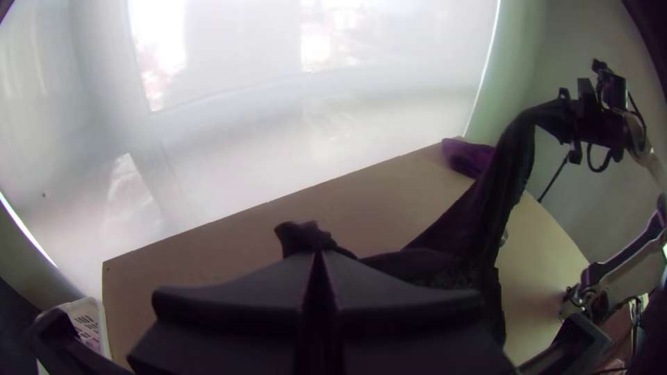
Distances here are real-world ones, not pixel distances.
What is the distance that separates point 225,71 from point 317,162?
381 mm

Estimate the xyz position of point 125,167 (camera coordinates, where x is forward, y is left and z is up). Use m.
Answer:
(0.424, 0.444, 0.057)

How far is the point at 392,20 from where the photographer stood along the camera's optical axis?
0.496 m

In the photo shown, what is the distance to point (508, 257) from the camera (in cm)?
42.2

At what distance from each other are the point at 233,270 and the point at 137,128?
0.363 metres

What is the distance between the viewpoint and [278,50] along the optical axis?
17.52 inches

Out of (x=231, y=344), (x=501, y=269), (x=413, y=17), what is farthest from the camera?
(x=413, y=17)

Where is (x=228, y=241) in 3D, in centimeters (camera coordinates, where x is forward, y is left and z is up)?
(46.6, 18.1, -10.2)

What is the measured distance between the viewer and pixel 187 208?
1.918 ft

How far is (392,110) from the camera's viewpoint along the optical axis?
2.335 ft

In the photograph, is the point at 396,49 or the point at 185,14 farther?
the point at 396,49

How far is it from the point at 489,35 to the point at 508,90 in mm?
544

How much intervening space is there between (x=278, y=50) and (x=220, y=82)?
0.141 metres

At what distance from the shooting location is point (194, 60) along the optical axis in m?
0.374

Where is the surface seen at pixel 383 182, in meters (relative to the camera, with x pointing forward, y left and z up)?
(0.599, -0.170, 0.025)

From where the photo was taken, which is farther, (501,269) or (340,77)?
(340,77)

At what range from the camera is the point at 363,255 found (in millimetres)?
449

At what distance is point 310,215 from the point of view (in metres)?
0.520

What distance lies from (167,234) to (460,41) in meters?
1.186

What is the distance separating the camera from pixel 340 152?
72.6 cm

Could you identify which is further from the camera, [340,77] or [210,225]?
[340,77]

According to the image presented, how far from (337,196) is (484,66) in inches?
37.53

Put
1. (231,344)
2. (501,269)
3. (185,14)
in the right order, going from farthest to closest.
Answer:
(501,269), (185,14), (231,344)
